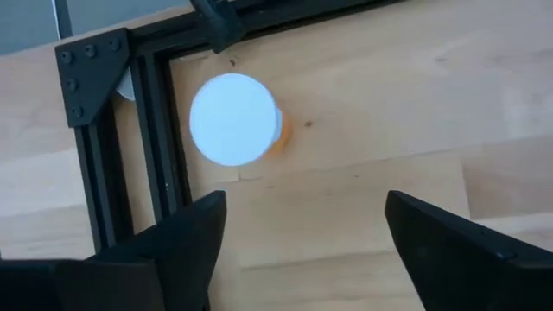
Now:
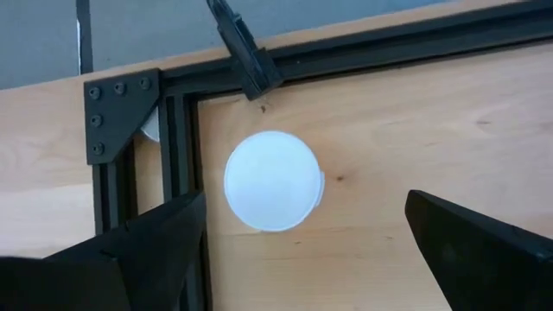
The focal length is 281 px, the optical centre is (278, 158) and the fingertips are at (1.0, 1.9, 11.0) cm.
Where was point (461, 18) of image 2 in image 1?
out of view
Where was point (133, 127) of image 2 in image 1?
[108, 88]
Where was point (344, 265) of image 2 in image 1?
[316, 204]
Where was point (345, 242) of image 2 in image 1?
[315, 183]
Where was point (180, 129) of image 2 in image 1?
[153, 88]
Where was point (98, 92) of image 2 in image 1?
[69, 55]
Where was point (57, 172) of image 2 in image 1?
[44, 139]
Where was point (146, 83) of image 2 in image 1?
[115, 44]
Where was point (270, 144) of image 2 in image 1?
[228, 87]
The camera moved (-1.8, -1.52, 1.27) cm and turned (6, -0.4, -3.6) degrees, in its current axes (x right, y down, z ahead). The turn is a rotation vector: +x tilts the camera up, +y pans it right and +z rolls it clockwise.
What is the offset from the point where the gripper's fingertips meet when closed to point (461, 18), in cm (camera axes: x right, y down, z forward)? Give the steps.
Match in image 1: out of view, so can't triangulate
Depth ≈ 16.2 cm
Right of the camera ≈ 10.7 cm
Down from the camera ≈ -8.2 cm
Offset = (right, down, depth) − fingertips = (10.7, -8.2, 16.2) − (1.0, 1.9, 11.0) = (9.7, -10.1, 5.2) cm
Between the fingers? no
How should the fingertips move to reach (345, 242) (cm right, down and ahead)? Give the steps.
Match in image 1: (315, 183)
Lens distortion: small
Without the rotation = (315, 183) rotated by (-6, 0.4, 3.6) degrees = (315, 215)
Disparity in x = 315 − 345 = -30 px
Pixels from centre = 315 − 278 = 37 px
Depth = (focal length × move right − pixels from centre × move ahead) / disparity = (281 × (-1.8) − 37 × 1.27) / (-30) = (-505.8 − 46.99) / (-30) = -552.79 / (-30) = 18.4 cm
Right of the camera = (x − centre x) × depth / focal length = (345 − 278) × 18.4 / 281 = 4.4 cm
Down from the camera = (y − centre y) × depth / focal length = (242 − 158) × 18.4 / 281 = 5.5 cm
Offset = (right, down, depth) − fingertips = (4.4, 5.5, 18.4) − (1.0, 1.9, 11.0) = (3.4, 3.6, 7.4) cm
Between the fingers? no
